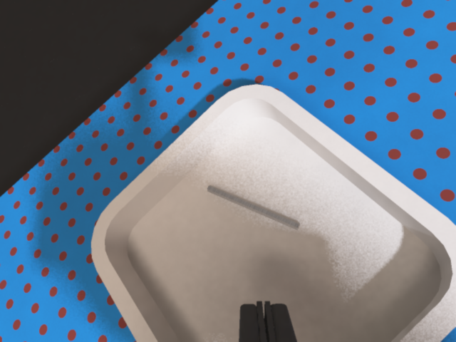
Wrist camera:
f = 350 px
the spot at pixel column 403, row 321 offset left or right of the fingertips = Right by 0.055 m.
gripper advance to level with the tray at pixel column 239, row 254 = 0.044 m.
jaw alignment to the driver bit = Left by 0.000 m and up by 0.018 m.
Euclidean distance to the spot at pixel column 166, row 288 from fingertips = 0.064 m.
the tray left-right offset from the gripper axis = Left by 0.008 m.
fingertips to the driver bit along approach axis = 0.053 m.
